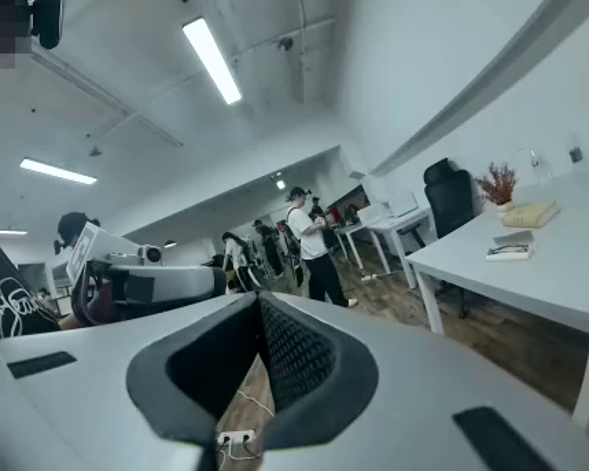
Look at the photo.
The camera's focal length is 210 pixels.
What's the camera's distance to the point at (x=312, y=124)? 326.0 cm or so.
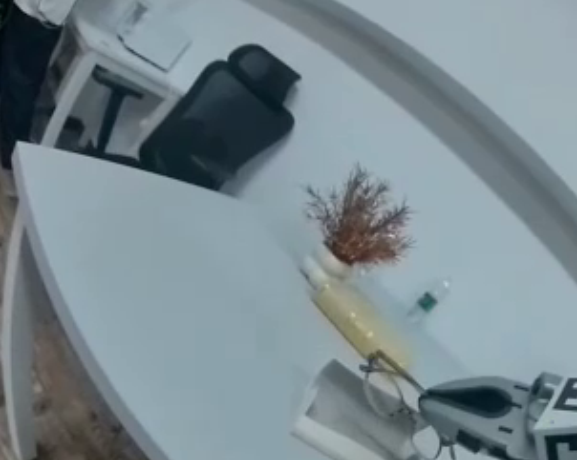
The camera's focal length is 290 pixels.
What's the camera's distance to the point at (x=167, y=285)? 35.0 cm or so.
